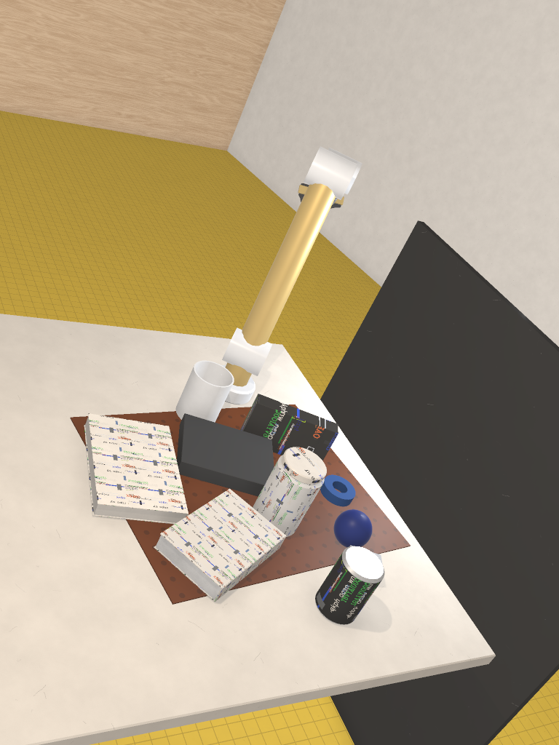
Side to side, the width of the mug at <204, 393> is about 8 cm.
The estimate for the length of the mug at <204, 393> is 11 cm.
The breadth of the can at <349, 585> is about 7 cm.
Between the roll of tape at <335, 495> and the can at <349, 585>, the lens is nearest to the can.
